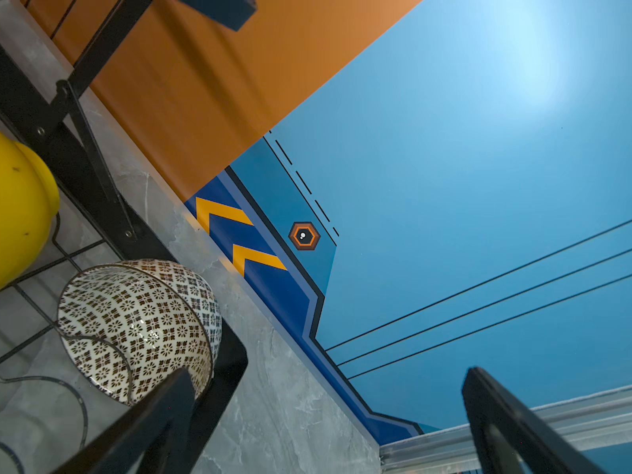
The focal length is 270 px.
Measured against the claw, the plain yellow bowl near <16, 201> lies left.
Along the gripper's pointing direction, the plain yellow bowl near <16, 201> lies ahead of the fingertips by 6.9 centimeters.
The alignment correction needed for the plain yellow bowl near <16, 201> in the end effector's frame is 16.2 centimeters left and 3.7 centimeters up.
